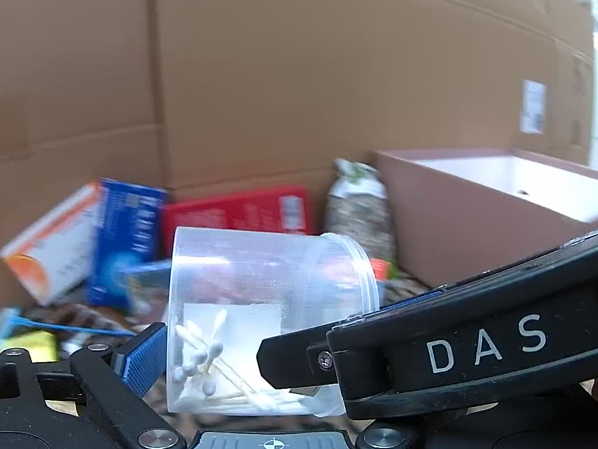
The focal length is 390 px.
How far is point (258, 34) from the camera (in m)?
0.337
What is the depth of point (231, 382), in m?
0.124
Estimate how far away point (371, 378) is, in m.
0.066
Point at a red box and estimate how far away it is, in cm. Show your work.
Location: (276, 209)
Opposite edges: (162, 230), (307, 207)
Span in the image = sqrt((307 - 162)^2 + (230 - 207)^2) = 147 px
Physical span ≈ 13.9 cm
Distance from the camera = focal length * physical span / span in the image = 390 * 13.9 / 147 = 36.9 cm
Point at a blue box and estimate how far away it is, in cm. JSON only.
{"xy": [128, 230], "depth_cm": 31.9}
